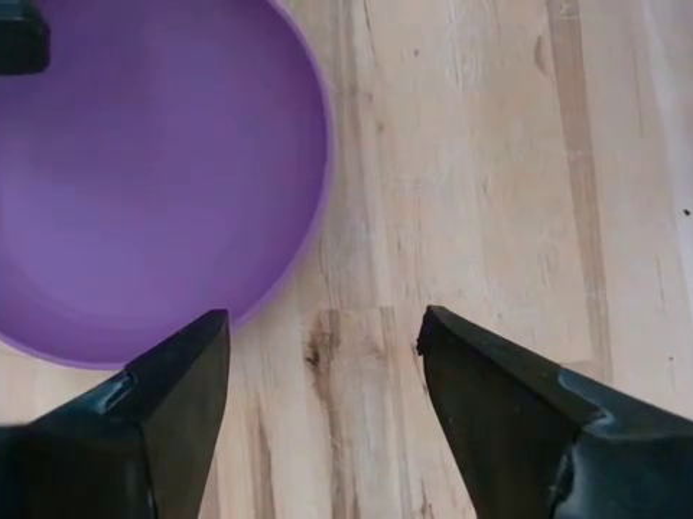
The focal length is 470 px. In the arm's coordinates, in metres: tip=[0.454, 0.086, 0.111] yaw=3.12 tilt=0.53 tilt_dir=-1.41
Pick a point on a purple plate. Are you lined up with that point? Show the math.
Purple plate: pixel (117, 175)
Spot straight below the gripper: (331, 338)
Offset right in the picture ~ -0.103 m
Offset up in the picture ~ 0.079 m
Picture right, in the arm's axes = (cos(yaw), sin(yaw)) = (cos(3.12), sin(3.12)) = (-1.000, 0.022)
Picture up, in the arm's axes = (-sin(yaw), cos(yaw)) = (-0.022, -1.000)
Move = offset right * picture right + offset up * picture up = -0.103 * (-1.000, 0.022) + 0.079 * (-0.022, -1.000) = (0.101, -0.081) m
Goal = tip + move = (0.454, 0.086) + (0.101, -0.081) = (0.555, 0.005) m
Length of the move = sqrt(0.101**2 + (-0.081)**2) = 0.129 m
Lined up (within 0.02 m)? 0.129 >= 0.02, so no
